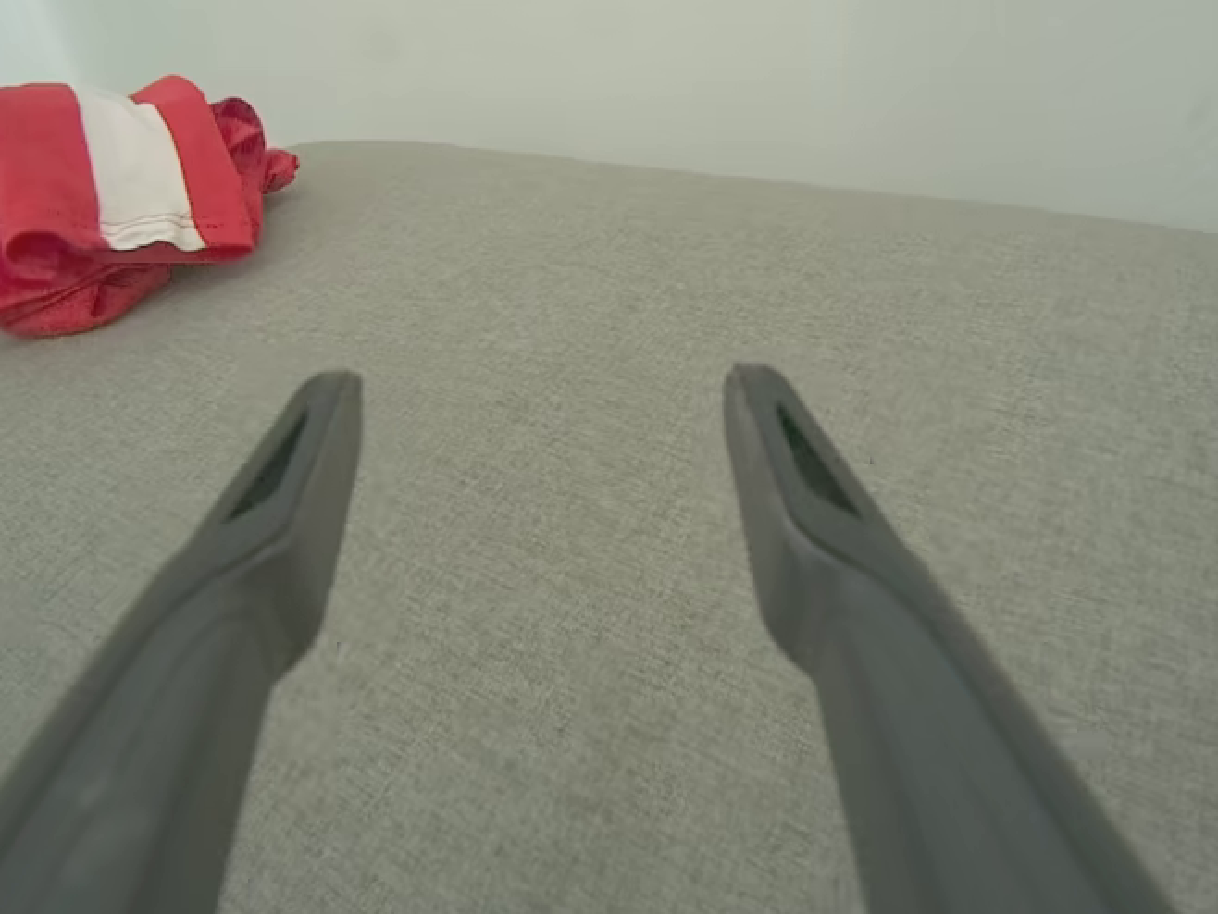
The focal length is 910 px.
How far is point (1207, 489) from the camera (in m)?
0.224
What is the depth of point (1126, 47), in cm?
47.9
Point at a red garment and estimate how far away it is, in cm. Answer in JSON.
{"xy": [76, 187], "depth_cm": 38.9}
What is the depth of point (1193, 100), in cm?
47.4
